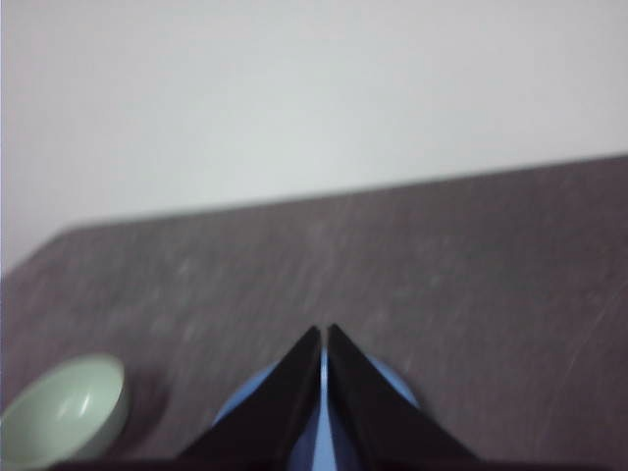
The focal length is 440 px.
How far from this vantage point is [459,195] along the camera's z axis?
0.714 metres

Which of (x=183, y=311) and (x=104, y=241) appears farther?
(x=104, y=241)

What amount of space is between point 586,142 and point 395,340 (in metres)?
0.471

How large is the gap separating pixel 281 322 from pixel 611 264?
394mm

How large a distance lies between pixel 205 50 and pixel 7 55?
386mm

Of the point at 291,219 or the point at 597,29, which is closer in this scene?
the point at 597,29

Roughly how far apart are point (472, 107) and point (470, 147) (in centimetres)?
6.7

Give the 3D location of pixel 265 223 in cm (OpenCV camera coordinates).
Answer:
(-10.2, -2.0, 80.3)

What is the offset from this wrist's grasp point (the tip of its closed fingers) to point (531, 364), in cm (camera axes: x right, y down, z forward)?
(19.8, 9.5, 30.0)

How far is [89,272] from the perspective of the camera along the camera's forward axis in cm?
81.0

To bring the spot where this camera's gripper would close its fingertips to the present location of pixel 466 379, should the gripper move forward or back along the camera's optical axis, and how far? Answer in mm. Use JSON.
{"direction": "forward", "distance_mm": 304}

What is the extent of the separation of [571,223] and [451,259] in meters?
0.164

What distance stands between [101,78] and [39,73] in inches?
4.85

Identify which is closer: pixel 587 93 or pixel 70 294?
pixel 587 93

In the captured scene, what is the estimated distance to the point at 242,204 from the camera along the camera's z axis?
2.925ft

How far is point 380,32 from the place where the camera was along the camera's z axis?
668mm

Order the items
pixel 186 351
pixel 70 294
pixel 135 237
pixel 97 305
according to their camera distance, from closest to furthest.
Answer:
1. pixel 186 351
2. pixel 97 305
3. pixel 70 294
4. pixel 135 237

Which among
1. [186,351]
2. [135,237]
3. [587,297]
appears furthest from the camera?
[135,237]

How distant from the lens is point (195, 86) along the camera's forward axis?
0.769 metres

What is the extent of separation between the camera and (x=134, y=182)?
910 millimetres

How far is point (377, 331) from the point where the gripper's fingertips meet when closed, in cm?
40.1

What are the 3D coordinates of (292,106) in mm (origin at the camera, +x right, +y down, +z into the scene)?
(-49, -218, 756)

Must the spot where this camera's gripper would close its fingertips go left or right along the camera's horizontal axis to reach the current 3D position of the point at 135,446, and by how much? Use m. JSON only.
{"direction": "left", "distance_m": 0.191}

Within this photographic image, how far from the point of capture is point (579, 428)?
1.188 ft

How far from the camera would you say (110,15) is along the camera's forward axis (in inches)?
28.72

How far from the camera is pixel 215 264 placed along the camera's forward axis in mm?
724

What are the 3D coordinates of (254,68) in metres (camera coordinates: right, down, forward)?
(-0.111, -0.274, 0.733)
